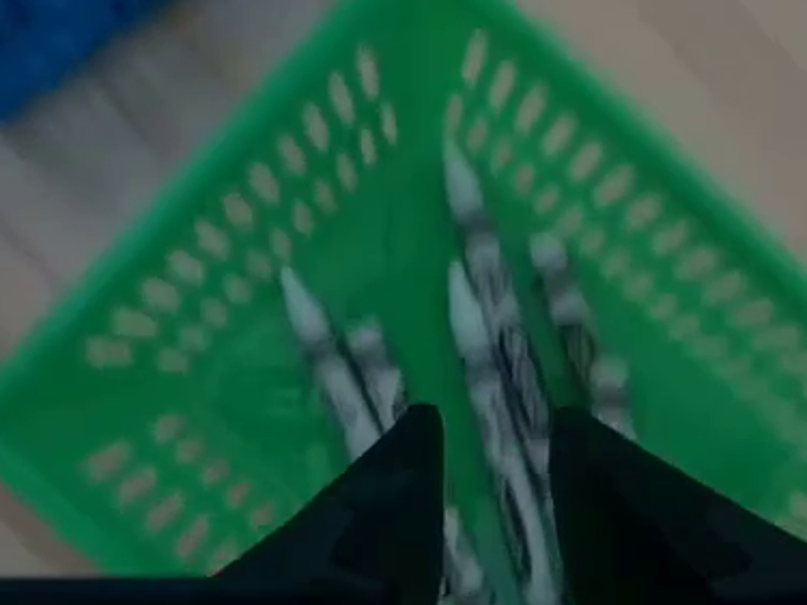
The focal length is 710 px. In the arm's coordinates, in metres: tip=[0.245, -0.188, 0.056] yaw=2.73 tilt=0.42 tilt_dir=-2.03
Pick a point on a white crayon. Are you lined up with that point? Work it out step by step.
White crayon: pixel (524, 522)
Where the gripper would land: (477, 409)
Offset right in the image ≈ 0.011 m
Offset up in the image ≈ -0.026 m
Image right, in the arm's axes = (cos(yaw), sin(yaw)) = (cos(2.73), sin(2.73)) = (-0.916, 0.400)
Image up, in the arm's axes = (-sin(yaw), cos(yaw)) = (-0.400, -0.916)
Move = offset right × image right + offset up × image up = 0.011 × (-0.916, 0.400) + (-0.026) × (-0.400, -0.916) = (0.000, 0.028) m
New position = tip + move = (0.245, -0.188) + (0.000, 0.028) = (0.245, -0.160) m
Distance to move = √(0.000² + 0.028²) = 0.028 m
Lined up (within 0.02 m)? 0.028 ≥ 0.02, so no
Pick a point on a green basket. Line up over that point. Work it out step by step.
Green basket: pixel (145, 407)
Where the gripper would land: (477, 409)
Offset right in the image ≈ -0.071 m
Offset up in the image ≈ 0.002 m
Image right, in the arm's axes = (cos(yaw), sin(yaw)) = (cos(2.73), sin(2.73)) = (-0.916, 0.400)
Image up, in the arm's axes = (-sin(yaw), cos(yaw)) = (-0.400, -0.916)
Move = offset right × image right + offset up × image up = -0.071 × (-0.916, 0.400) + 0.002 × (-0.400, -0.916) = (0.064, -0.030) m
New position = tip + move = (0.245, -0.188) + (0.064, -0.030) = (0.309, -0.218) m
Distance to move = √(0.064² + (-0.030)²) = 0.071 m
Already lined up (within 0.02 m)? 0.071 ≥ 0.02, so no
